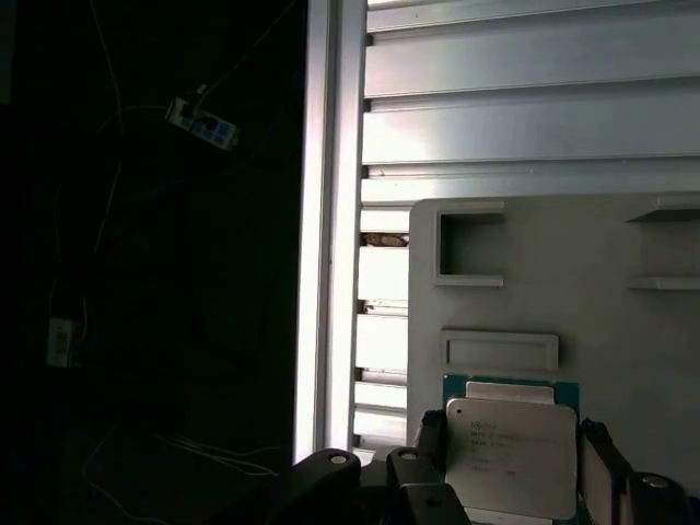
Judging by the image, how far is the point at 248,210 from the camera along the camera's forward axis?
1225mm

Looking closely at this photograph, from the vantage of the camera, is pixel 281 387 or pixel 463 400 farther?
pixel 281 387

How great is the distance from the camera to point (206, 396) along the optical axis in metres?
1.249

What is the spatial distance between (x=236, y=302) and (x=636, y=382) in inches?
44.06

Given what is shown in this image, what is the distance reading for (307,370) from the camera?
254 mm

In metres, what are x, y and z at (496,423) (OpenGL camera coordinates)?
(0.051, -0.052, -0.147)

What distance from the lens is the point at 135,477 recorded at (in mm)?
1331

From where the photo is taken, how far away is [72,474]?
1.426 meters

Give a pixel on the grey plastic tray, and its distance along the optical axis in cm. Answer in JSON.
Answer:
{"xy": [611, 316], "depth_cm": 20.7}

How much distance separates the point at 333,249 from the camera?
25.7cm

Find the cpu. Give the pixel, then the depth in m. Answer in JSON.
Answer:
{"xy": [512, 456], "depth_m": 0.144}

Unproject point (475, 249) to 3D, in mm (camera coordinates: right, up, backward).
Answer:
(67, 11, -228)

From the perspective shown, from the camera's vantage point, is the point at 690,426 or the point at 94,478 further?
the point at 94,478

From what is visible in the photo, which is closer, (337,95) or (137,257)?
(337,95)

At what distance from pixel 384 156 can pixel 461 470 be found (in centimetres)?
17.1

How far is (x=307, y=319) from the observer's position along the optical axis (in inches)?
10.10

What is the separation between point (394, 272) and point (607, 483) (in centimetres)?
15.0

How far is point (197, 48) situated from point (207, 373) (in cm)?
97.3

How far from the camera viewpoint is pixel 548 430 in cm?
14.2
